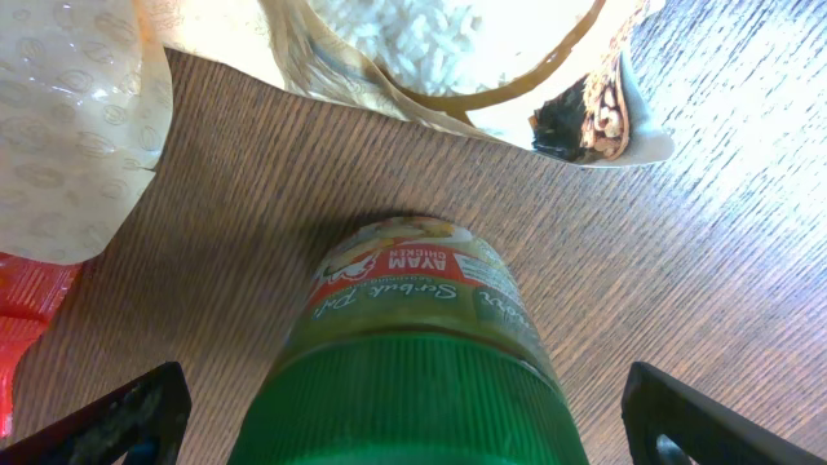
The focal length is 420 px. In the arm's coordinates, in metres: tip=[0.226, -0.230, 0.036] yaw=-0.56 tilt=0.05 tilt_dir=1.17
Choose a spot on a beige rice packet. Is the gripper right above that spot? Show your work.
Beige rice packet: at (265, 36)
Going straight down, the gripper lands at: (411, 284)
Gap right in the image ≈ -0.036 m
Gap up in the image ≈ 0.073 m
Image right, in the arm's axes = (cos(yaw), sin(yaw)) = (cos(-0.56), sin(-0.56)) = (0.847, -0.531)
Image up, in the arm's axes = (-sin(yaw), cos(yaw)) = (0.531, 0.847)
Move = gap right · image right + gap up · image up = -0.036 · (0.847, -0.531) + 0.073 · (0.531, 0.847) = (0.008, 0.081) m
New position = tip + move = (0.226, -0.230) + (0.008, 0.081) = (0.234, -0.149) m
Distance to move = √(0.008² + 0.081²) = 0.081 m
Lined up (within 0.02 m)? 0.081 ≥ 0.02, so no
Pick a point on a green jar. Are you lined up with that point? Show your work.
Green jar: at (411, 381)
Going straight down, the gripper lands at: (411, 284)
Gap right in the image ≈ 0.000 m
Gap up in the image ≈ 0.024 m (as if seen from straight overhead; perspective puts the point's pixel below the landing spot)
Image right, in the arm's axes = (cos(yaw), sin(yaw)) = (cos(-0.56), sin(-0.56)) = (0.847, -0.531)
Image up, in the arm's axes = (-sin(yaw), cos(yaw)) = (0.531, 0.847)
Move = gap right · image right + gap up · image up = 0.000 · (0.847, -0.531) + 0.024 · (0.531, 0.847) = (0.013, 0.020) m
New position = tip + move = (0.226, -0.230) + (0.013, 0.020) = (0.239, -0.210) m
Distance to move = √(0.013² + 0.020²) = 0.024 m
Lined up (within 0.02 m)? 0.024 ≥ 0.02, so no
